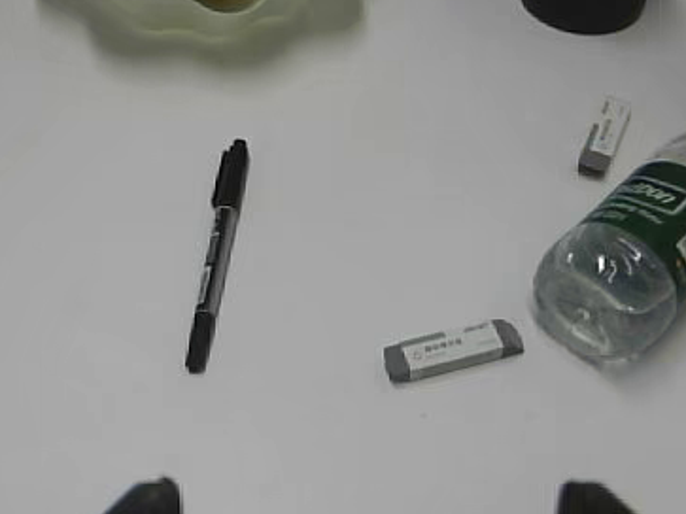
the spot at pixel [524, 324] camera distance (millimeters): 433
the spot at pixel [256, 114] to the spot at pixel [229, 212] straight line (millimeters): 83
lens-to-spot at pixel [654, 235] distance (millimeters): 381
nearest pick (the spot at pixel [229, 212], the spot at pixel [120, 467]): spot at pixel [120, 467]
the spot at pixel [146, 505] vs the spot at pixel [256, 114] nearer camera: spot at pixel [146, 505]
